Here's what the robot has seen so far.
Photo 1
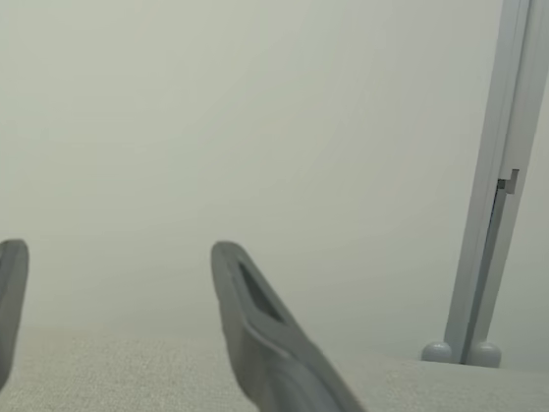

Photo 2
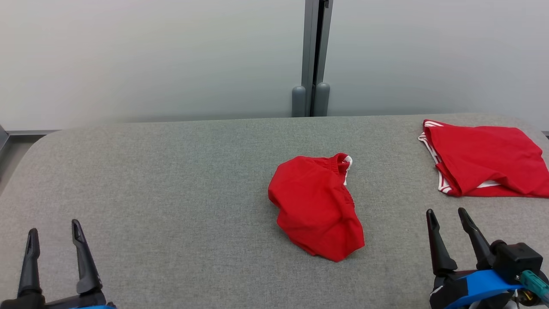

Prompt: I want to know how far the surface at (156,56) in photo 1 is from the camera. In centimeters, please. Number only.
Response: 68.8

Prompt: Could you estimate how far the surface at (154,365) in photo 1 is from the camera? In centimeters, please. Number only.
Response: 43.4

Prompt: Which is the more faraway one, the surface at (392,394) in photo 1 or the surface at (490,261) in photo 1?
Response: surface at (490,261) in photo 1

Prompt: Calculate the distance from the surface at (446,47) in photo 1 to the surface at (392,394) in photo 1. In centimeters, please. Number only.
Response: 46.3

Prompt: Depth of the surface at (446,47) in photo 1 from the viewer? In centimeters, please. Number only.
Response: 70.0

